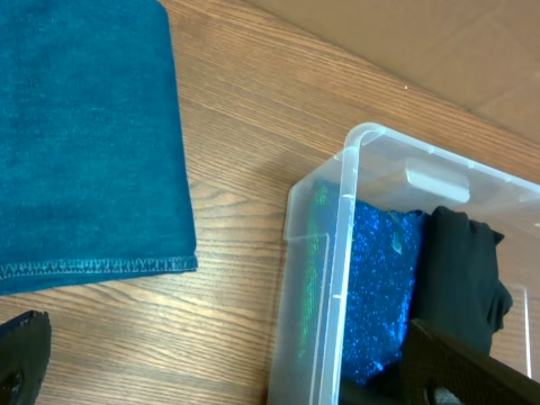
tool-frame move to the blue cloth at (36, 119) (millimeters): left by 155, up by 2, forward by 229
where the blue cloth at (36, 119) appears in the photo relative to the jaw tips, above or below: above
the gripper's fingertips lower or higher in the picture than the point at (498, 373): higher
